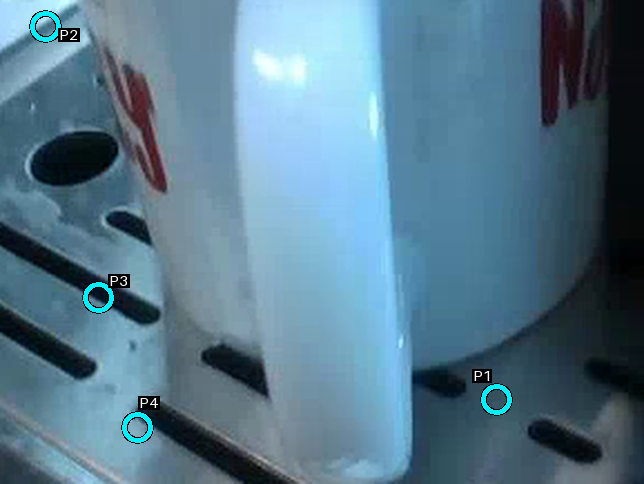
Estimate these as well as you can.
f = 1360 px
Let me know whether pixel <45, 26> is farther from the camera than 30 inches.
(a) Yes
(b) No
(b) No
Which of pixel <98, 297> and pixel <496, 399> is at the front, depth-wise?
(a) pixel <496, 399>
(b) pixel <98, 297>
(a) pixel <496, 399>
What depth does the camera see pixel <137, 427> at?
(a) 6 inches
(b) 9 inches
(b) 9 inches
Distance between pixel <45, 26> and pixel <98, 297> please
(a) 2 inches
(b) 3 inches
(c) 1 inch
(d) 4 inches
(d) 4 inches
